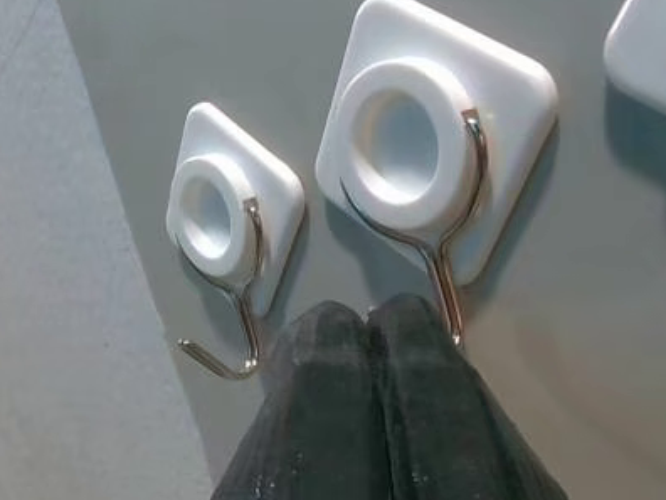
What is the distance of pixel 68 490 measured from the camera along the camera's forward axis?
29.5cm

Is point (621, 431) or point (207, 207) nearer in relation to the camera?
point (621, 431)

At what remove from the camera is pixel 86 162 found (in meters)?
0.212

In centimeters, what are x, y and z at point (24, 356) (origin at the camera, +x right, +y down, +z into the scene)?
(-13.7, 4.7, 29.6)

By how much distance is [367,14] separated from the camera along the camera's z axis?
0.117 metres

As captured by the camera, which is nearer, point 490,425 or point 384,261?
point 490,425

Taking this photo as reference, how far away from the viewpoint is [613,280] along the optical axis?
102mm

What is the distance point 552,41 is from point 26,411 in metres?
0.295

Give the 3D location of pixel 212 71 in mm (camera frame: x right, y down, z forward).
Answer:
(-27, -39, 153)

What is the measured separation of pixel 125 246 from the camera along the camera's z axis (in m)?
0.206

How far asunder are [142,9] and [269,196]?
0.061 metres

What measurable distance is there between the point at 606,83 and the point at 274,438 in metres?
0.068

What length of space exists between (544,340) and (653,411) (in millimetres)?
19

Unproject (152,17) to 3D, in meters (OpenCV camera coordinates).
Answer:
(-0.043, -0.055, 0.165)

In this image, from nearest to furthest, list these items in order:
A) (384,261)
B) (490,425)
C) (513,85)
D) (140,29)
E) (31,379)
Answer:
(490,425), (513,85), (384,261), (140,29), (31,379)

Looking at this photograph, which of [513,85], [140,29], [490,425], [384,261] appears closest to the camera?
[490,425]

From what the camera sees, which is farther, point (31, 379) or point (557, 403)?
point (31, 379)

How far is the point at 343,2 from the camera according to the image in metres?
0.124

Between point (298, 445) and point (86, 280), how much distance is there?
0.186 m

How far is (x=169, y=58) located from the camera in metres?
0.163

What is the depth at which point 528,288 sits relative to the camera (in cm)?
11.2

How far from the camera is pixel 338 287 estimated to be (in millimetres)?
142

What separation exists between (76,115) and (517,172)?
0.494 ft
